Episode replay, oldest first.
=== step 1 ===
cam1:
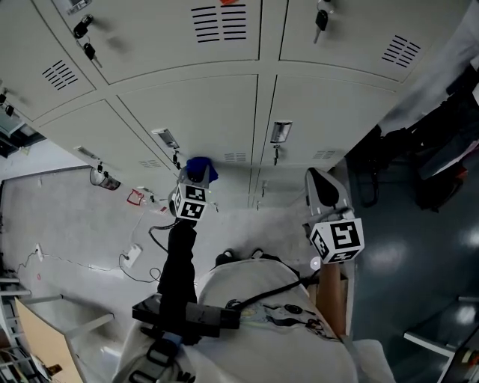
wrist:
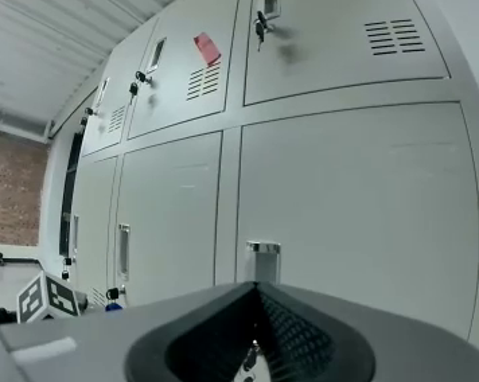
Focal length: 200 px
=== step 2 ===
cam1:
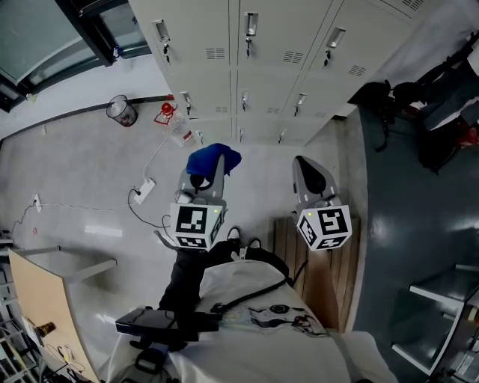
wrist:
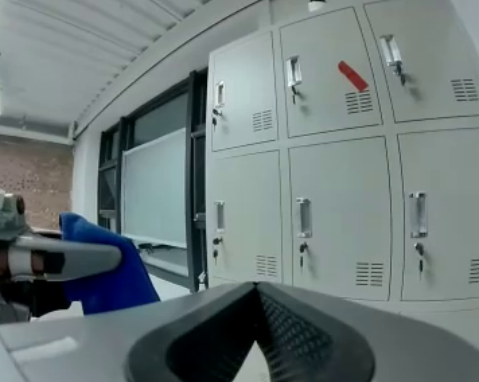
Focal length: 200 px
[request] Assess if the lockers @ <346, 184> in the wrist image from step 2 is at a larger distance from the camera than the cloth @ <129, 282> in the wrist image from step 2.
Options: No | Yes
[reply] Yes
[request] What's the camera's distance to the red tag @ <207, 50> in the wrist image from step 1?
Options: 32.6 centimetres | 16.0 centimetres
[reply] 32.6 centimetres
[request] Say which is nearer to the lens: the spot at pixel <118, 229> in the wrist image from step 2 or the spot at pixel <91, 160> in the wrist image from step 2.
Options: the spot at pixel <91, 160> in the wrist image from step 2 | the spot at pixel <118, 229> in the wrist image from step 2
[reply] the spot at pixel <118, 229> in the wrist image from step 2
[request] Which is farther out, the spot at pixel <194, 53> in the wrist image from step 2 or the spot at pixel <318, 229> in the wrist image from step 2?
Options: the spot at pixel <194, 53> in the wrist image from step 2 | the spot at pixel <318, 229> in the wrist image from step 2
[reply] the spot at pixel <194, 53> in the wrist image from step 2
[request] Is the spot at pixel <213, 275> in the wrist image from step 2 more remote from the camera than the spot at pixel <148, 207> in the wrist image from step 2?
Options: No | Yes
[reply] No
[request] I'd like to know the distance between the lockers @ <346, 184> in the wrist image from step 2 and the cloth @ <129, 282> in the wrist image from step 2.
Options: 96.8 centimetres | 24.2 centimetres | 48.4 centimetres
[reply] 48.4 centimetres
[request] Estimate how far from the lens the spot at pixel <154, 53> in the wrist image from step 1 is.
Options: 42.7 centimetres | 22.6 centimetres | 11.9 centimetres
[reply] 42.7 centimetres
